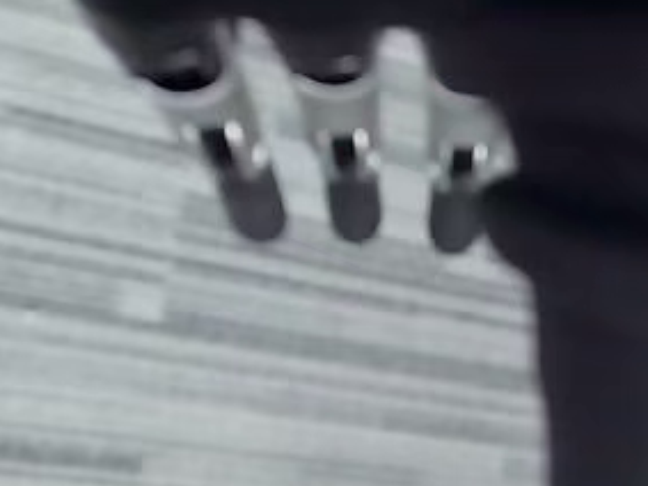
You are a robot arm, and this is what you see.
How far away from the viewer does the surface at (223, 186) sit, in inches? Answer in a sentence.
I'd estimate 7.6 inches.
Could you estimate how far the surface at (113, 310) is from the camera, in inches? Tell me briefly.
25.6 inches, roughly.
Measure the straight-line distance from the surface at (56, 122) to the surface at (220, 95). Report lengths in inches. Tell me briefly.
About 23.7 inches apart.
